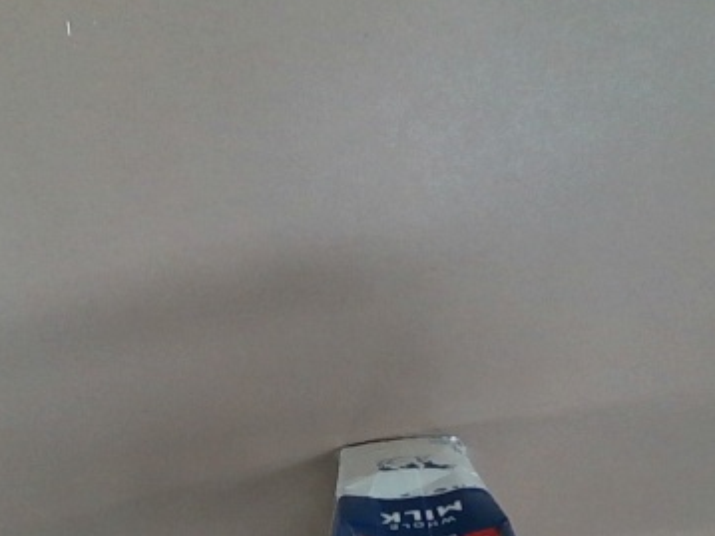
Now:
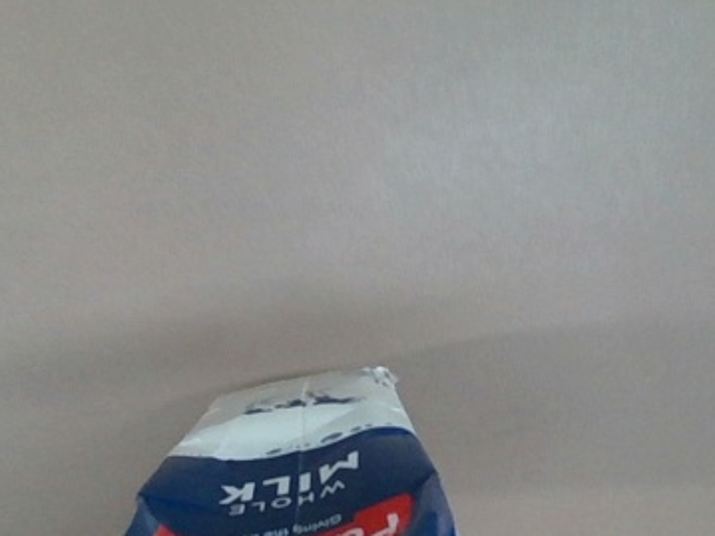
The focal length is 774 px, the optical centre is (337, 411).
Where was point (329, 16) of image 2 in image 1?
[379, 73]
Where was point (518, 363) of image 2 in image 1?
[545, 364]
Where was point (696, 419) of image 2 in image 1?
[696, 406]
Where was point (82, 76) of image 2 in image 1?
[165, 129]
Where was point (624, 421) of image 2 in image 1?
[635, 410]
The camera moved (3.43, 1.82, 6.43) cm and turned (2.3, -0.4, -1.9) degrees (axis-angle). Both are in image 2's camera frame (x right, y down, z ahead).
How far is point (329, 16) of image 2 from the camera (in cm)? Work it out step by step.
Match in image 1: (379, 73)
Lens distortion: small
Corrected for the turn = (379, 73) rotated by (-2.3, 0.4, 1.9) degrees = (394, 111)
Parallax in y = 111 - 16 = 95 px
Pixels from centre = 111 - 411 = -300 px
Depth = (focal length * move down - pixels from centre * move ahead) / parallax = (774 * 1.82 - (-300) * 6.43) / 95 = (1408.68 - (-1929)) / 95 = 3337.68 / 95 = 35.1 cm
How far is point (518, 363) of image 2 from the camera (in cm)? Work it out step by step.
Match in image 1: (545, 364)
Lens distortion: small
Corrected for the turn = (545, 364) rotated by (-2.3, 0.4, 1.9) degrees = (551, 402)
Parallax in y = 402 - 363 = 39 px
Pixels from centre = 402 - 411 = -9 px
Depth = (focal length * move down - pixels from centre * move ahead) / parallax = (774 * 1.82 - (-9) * 6.43) / 39 = (1408.68 - (-57.87)) / 39 = 1466.55 / 39 = 37.6 cm
